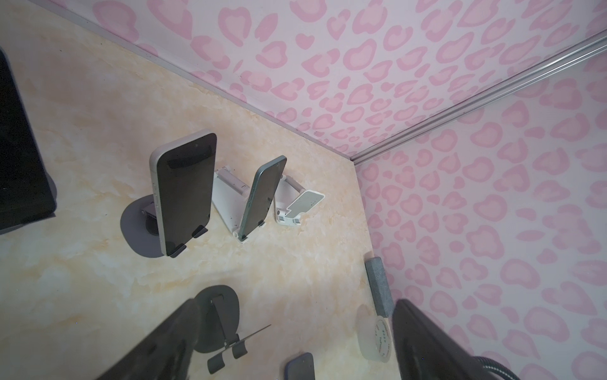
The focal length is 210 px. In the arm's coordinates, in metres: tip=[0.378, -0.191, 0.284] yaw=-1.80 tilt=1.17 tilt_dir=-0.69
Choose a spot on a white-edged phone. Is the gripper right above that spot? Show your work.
White-edged phone: pixel (183, 193)
Where the gripper would land: (136, 313)
Error right in the picture ≈ -0.017 m, after correcting for the viewing angle (in raw pixels, the point is right of the landing spot)
Error up in the picture ≈ 0.102 m
Picture right, in the arm's axes = (cos(yaw), sin(yaw)) = (cos(-1.80), sin(-1.80)) = (-0.227, -0.974)
Picture up, in the arm's axes = (-sin(yaw), cos(yaw)) = (0.974, -0.227)
Move = error right * picture right + error up * picture up = -0.017 * (-0.227, -0.974) + 0.102 * (0.974, -0.227) = (0.103, -0.007) m
Target = tip + move = (0.378, -0.191) + (0.103, -0.007) = (0.481, -0.198) m
Distance to move = sqrt(0.103^2 + (-0.007)^2) = 0.103 m
Lined up (within 0.02 m)? 0.103 >= 0.02, so no
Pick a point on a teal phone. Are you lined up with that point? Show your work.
Teal phone: pixel (262, 197)
Where the gripper would land: (136, 313)
Error right in the picture ≈ 0.108 m
Error up in the picture ≈ 0.154 m
Picture right, in the arm's axes = (cos(yaw), sin(yaw)) = (cos(-1.80), sin(-1.80)) = (-0.227, -0.974)
Picture up, in the arm's axes = (-sin(yaw), cos(yaw)) = (0.974, -0.227)
Move = error right * picture right + error up * picture up = 0.108 * (-0.227, -0.974) + 0.154 * (0.974, -0.227) = (0.125, -0.140) m
Target = tip + move = (0.378, -0.191) + (0.125, -0.140) = (0.503, -0.331) m
Distance to move = sqrt(0.125^2 + (-0.140)^2) = 0.188 m
Lined up (within 0.02 m)? 0.188 >= 0.02, so no
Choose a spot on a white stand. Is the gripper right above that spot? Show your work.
White stand: pixel (226, 193)
Where the gripper would land: (136, 313)
Error right in the picture ≈ 0.087 m
Error up in the picture ≈ 0.183 m
Picture right, in the arm's axes = (cos(yaw), sin(yaw)) = (cos(-1.80), sin(-1.80)) = (-0.227, -0.974)
Picture up, in the arm's axes = (-sin(yaw), cos(yaw)) = (0.974, -0.227)
Move = error right * picture right + error up * picture up = 0.087 * (-0.227, -0.974) + 0.183 * (0.974, -0.227) = (0.158, -0.126) m
Target = tip + move = (0.378, -0.191) + (0.158, -0.126) = (0.536, -0.317) m
Distance to move = sqrt(0.158^2 + (-0.126)^2) = 0.202 m
Lined up (within 0.02 m)? 0.202 >= 0.02, so no
